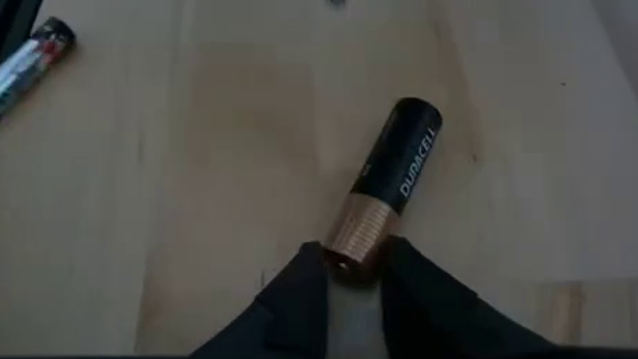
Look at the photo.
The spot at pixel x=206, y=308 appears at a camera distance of 0.106 meters.
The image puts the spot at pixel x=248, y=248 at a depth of 0.112 meters.
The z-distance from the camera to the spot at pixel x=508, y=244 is 0.109 meters.
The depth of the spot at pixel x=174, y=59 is 0.144 meters.
